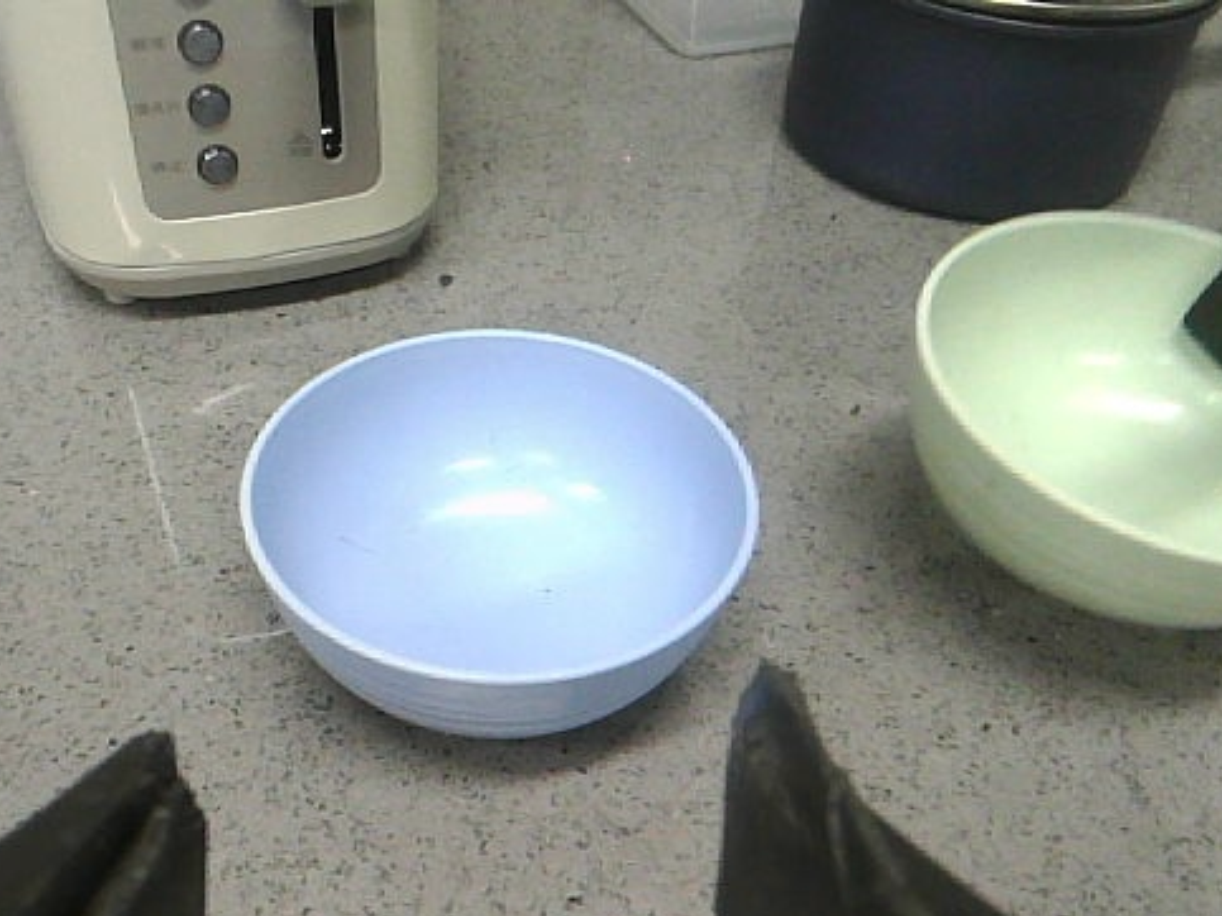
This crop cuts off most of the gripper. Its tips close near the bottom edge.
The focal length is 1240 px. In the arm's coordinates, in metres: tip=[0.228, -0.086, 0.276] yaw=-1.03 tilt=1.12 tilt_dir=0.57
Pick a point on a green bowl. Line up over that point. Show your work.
Green bowl: pixel (1096, 454)
Going straight down, the gripper lands: below the picture
Error right in the picture ≈ 0.181 m
Error up in the picture ≈ 0.227 m
Picture right, in the arm's axes = (cos(yaw), sin(yaw)) = (cos(-1.03), sin(-1.03)) = (0.515, -0.857)
Picture up, in the arm's axes = (-sin(yaw), cos(yaw)) = (0.857, 0.515)
Move = error right × picture right + error up × picture up = 0.181 × (0.515, -0.857) + 0.227 × (0.857, 0.515) = (0.288, -0.038) m
Target = tip + move = (0.228, -0.086) + (0.288, -0.038) = (0.516, -0.124) m
Distance to move = √(0.288² + (-0.038)²) = 0.290 m
Already lined up (within 0.02 m)? 0.290 ≥ 0.02, so no
